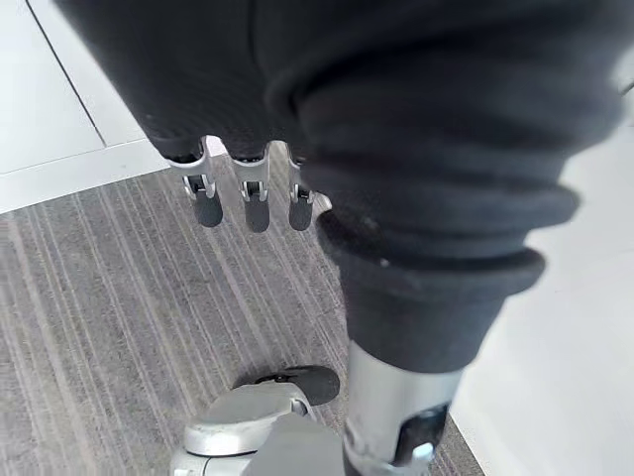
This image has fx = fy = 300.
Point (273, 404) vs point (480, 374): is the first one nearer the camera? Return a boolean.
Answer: True
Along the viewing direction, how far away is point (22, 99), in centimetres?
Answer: I'd say 42.8 centimetres.
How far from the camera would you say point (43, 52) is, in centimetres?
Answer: It's 37.5 centimetres away.
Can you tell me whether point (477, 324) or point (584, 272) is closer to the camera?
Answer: Point (477, 324), it seems.
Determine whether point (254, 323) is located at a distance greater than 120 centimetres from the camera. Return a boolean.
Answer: False
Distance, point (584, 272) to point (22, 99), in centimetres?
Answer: I'd say 73.5 centimetres.
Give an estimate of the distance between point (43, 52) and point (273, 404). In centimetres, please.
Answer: I get 51.0 centimetres.
